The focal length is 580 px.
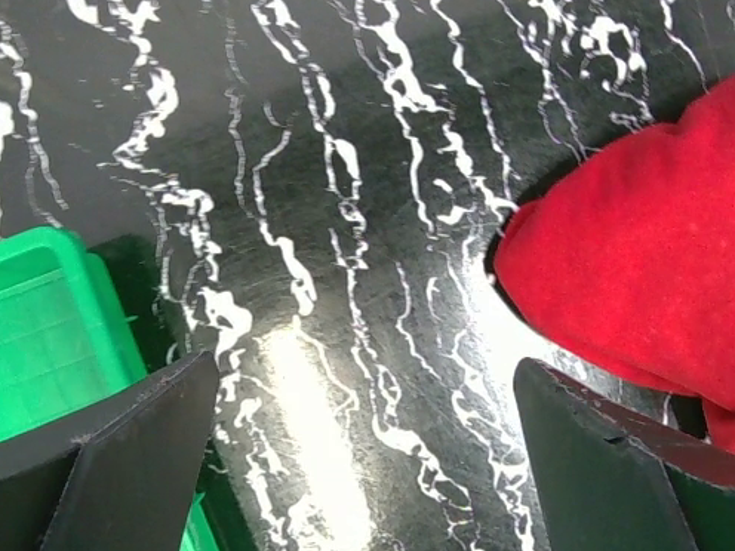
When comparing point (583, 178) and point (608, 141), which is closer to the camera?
point (583, 178)

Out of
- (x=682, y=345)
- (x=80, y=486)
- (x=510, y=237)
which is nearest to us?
(x=80, y=486)

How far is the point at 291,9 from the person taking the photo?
0.375 m

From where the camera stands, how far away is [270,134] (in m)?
0.377

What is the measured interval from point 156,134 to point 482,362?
0.852 feet

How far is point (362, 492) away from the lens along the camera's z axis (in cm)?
38.4

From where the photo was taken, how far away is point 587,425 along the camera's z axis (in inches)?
4.02

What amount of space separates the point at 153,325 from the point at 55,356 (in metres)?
0.070

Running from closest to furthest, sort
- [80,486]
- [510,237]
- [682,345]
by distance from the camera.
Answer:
[80,486] → [682,345] → [510,237]

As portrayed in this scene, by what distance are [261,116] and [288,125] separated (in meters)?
0.018

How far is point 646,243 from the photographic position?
0.312 meters

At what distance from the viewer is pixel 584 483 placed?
104 mm

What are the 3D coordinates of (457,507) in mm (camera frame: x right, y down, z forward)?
(61, 157, 383)

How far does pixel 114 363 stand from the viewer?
318mm

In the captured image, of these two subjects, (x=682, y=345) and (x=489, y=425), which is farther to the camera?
(x=489, y=425)

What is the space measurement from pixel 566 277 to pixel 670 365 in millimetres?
77

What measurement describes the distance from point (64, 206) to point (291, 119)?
0.159 metres

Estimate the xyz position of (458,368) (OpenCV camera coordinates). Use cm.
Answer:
(6.0, 6.2, 38.1)

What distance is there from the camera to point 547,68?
374mm

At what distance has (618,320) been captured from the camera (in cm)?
32.6

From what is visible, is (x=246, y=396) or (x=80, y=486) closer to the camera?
(x=80, y=486)

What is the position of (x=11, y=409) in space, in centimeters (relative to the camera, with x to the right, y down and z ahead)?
(-23.9, 9.0, 38.3)

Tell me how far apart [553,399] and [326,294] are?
266 millimetres
